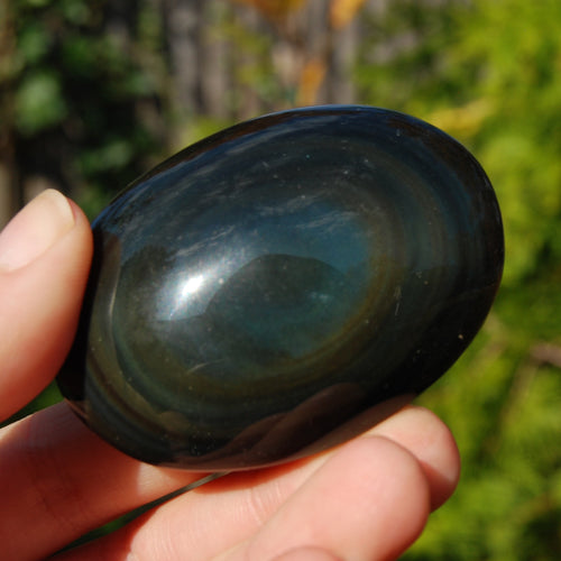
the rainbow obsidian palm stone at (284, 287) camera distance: 5.9 inches
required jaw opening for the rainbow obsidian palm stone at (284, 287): 1.8 inches
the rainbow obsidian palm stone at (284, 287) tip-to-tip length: 2.6 inches
